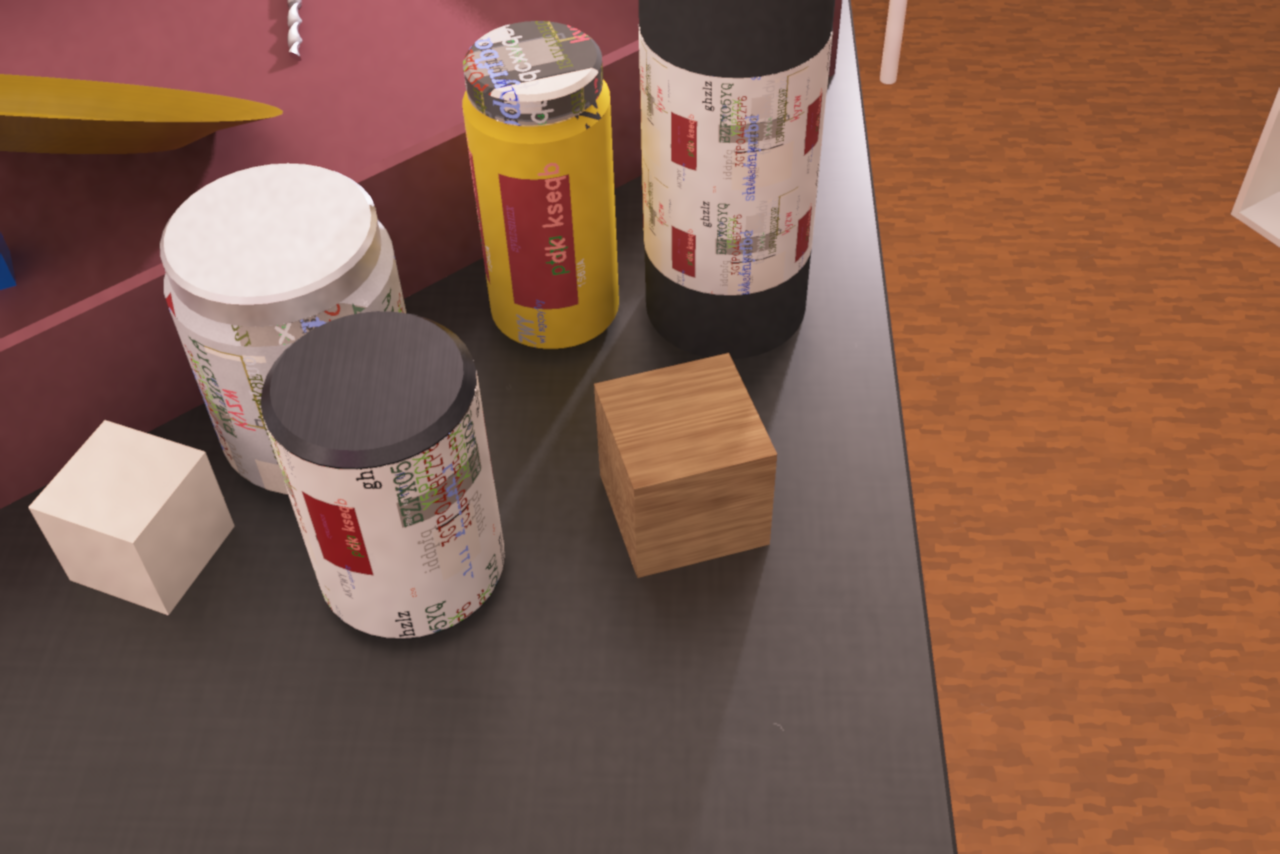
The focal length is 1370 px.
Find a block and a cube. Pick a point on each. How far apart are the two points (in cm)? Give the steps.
Block: at (134, 516), depth: about 51.1 cm
Cube: at (685, 464), depth: about 51.0 cm
Offset across the image: about 20.7 cm
Depth offset = 51.1 - 51.0 = 0.1 cm
Total distance = sqrt(offset across the image^2 + depth offset^2) = sqrt(20.7^2 + 0.1^2) = 20.7 cm
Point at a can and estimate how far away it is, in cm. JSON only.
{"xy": [388, 470], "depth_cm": 45.0}
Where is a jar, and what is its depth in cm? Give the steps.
Location: (268, 286)
Edge pixels: (189, 360), (398, 280)
Size in pixels = sqrt((398 - 189)^2 + (360 - 280)^2) = 224 px
Physical size: about 8.5 cm
Depth = focal length * physical size / size in pixels = 1370 * 8.5 / 224 = 52.0 cm
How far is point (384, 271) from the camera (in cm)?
52.7
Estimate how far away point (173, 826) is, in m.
0.48
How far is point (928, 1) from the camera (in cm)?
252.0
